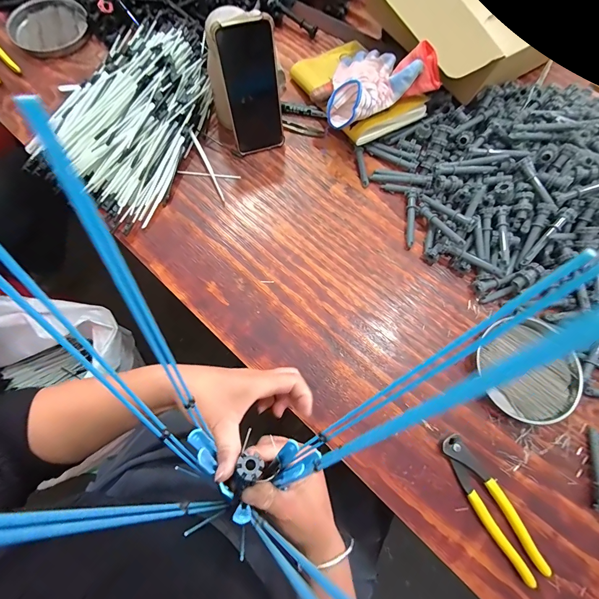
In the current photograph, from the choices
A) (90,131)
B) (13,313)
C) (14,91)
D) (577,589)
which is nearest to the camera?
(577,589)

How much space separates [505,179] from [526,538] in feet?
1.54

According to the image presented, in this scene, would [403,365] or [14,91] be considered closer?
[403,365]

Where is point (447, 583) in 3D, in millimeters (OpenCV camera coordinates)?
(440, 843, 958)

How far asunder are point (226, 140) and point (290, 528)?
537 mm

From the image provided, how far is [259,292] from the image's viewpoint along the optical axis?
45.2 cm

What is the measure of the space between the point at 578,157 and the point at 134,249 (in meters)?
0.66

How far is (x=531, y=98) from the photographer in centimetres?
53.9

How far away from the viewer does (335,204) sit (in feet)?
1.65

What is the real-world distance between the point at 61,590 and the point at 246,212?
1.429 feet

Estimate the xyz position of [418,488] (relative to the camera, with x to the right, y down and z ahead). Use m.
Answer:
(0.142, 0.226, 0.386)

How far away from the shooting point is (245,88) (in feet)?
1.48

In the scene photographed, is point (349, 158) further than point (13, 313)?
No

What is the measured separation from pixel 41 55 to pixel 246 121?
40.5cm

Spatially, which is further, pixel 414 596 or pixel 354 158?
pixel 414 596

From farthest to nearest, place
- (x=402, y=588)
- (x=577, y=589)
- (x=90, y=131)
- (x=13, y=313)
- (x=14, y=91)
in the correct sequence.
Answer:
(x=402, y=588), (x=13, y=313), (x=14, y=91), (x=90, y=131), (x=577, y=589)

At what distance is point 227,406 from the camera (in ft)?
0.95

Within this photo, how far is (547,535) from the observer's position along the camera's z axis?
0.38 m

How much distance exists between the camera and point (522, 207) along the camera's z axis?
1.537 feet

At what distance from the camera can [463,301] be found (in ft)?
1.52

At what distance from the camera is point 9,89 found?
0.54 meters

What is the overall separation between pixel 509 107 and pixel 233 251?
51.9 cm

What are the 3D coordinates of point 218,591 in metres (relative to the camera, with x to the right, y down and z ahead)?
(-0.061, 0.221, 0.244)
